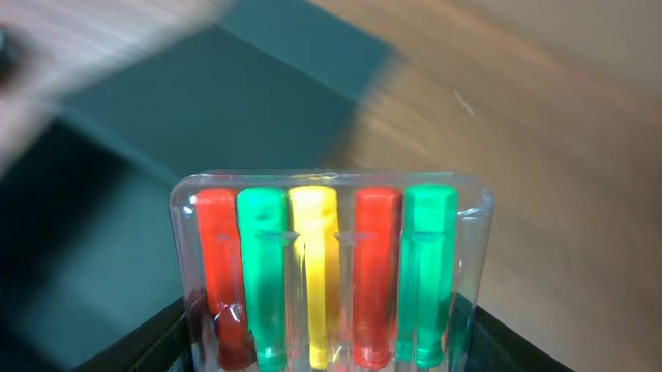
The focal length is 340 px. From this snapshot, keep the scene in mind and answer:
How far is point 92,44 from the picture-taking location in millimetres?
353

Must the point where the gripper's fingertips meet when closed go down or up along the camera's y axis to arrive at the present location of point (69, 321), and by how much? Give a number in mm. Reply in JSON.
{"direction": "down", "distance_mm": 83}

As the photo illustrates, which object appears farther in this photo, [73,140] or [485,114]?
[485,114]

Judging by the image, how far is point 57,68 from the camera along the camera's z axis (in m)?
0.345

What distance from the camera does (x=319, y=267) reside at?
0.081m

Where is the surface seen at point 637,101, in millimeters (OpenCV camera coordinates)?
(334, -90, 359)

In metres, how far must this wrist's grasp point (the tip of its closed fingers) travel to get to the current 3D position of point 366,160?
0.248

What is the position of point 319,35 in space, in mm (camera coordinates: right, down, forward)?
(-10, -163, 365)

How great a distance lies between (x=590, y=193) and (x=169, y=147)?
0.394 m

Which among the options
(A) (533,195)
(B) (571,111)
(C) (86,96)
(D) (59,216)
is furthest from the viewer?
(B) (571,111)

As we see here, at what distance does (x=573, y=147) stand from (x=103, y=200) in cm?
46.7

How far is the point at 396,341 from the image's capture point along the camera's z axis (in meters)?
0.083

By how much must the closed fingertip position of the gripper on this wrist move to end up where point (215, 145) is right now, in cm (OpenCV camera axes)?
(-8.9, -6.6, 17.2)

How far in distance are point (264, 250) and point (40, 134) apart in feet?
0.898

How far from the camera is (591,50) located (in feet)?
1.117

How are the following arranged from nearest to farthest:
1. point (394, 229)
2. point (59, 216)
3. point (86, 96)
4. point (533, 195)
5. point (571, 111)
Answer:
point (394, 229), point (86, 96), point (59, 216), point (533, 195), point (571, 111)

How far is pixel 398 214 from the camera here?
0.079 metres

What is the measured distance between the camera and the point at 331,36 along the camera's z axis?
365 mm

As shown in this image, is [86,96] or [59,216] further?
[59,216]

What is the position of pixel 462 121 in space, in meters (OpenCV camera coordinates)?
(0.140, -0.066, 0.348)

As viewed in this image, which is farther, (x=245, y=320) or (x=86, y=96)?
(x=86, y=96)

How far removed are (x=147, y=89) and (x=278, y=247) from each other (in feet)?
0.863

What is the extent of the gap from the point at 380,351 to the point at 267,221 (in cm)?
4.3

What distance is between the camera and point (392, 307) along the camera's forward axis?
8.1 centimetres

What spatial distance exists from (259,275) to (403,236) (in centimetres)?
3.5

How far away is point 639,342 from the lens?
302mm

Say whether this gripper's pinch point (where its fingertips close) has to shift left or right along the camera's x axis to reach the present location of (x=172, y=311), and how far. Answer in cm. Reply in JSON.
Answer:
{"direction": "left", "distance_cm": 3.6}
